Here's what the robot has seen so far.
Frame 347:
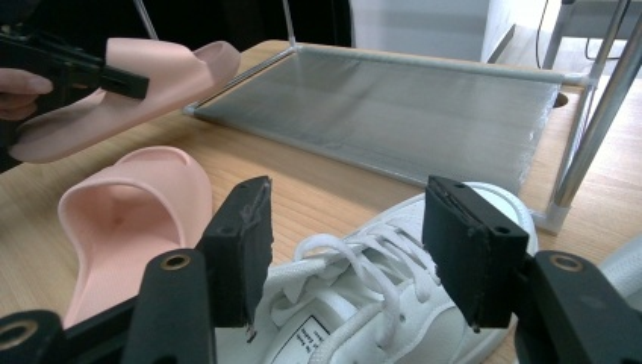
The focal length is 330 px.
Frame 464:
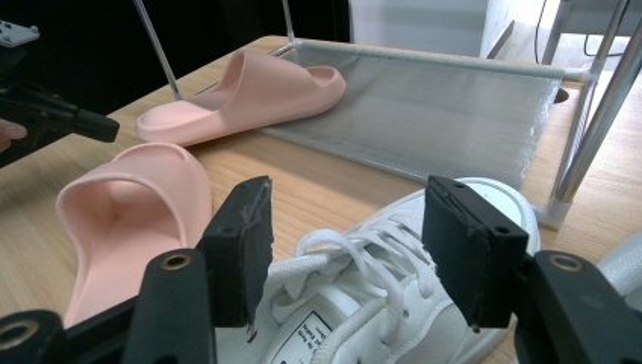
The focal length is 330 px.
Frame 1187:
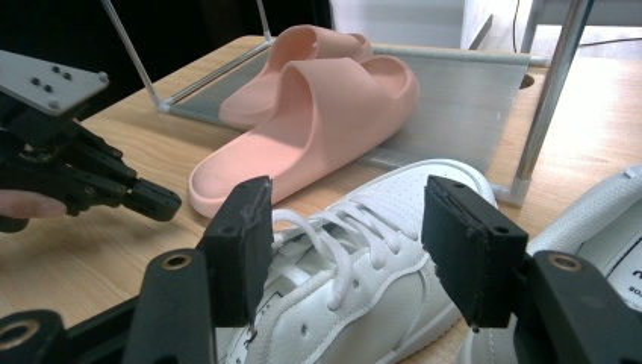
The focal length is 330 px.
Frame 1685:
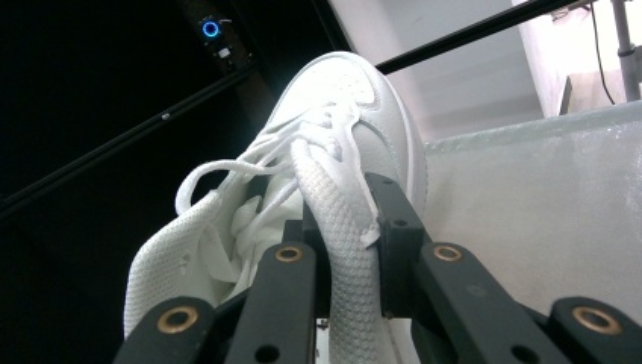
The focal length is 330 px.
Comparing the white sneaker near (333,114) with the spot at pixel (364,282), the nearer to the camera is the spot at pixel (364,282).
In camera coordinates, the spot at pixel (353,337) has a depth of 7.7 cm.
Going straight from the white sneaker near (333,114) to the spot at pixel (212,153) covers 125.9 cm.
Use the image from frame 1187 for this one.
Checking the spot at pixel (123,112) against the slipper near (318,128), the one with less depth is the slipper near (318,128).
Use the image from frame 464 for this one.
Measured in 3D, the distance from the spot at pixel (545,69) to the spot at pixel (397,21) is 149.9 cm.
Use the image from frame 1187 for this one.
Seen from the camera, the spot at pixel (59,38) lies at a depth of 99.5 cm.
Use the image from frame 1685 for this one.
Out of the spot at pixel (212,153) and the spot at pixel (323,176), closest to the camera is the spot at pixel (323,176).
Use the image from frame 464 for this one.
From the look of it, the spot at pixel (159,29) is 112.5 cm from the camera.
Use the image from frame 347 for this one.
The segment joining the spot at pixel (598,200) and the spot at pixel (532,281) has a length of 27.2 cm.
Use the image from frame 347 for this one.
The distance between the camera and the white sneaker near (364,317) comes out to 11.8 cm.
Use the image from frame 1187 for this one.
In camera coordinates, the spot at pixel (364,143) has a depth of 31.3 cm.
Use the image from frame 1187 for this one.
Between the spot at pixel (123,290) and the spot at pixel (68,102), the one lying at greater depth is the spot at pixel (123,290).
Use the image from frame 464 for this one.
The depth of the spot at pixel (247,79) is 37.0 cm.
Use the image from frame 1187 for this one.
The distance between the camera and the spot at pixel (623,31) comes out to 173.9 cm.
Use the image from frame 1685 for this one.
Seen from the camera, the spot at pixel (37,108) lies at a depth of 94.4 cm.
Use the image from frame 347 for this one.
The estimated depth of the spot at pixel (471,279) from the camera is 7.6 cm.
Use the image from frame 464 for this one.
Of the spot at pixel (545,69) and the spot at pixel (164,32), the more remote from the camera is the spot at pixel (164,32).
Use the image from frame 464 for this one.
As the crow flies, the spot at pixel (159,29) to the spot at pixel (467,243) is 131.4 cm.
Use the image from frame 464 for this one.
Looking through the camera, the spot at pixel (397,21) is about 173.4 cm away.
